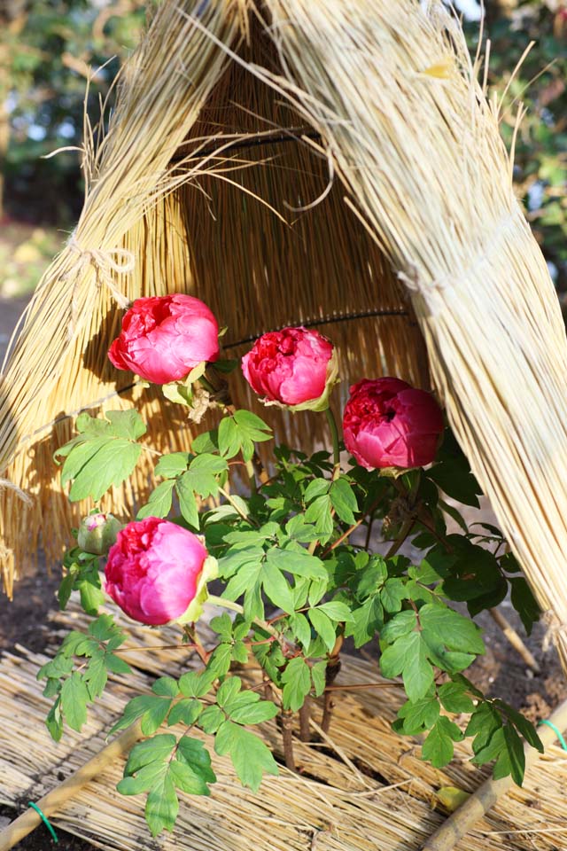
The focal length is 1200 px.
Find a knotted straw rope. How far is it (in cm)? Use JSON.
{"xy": [103, 267], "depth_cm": 113.6}
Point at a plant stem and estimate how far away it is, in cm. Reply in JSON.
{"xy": [330, 682], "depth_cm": 131.3}
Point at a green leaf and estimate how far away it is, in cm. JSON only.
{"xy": [101, 466], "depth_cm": 112.1}
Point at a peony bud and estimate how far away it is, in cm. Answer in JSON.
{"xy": [159, 572], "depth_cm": 96.4}
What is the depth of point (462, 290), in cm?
97.7
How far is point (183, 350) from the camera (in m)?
1.129
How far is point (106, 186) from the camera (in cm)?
110.7
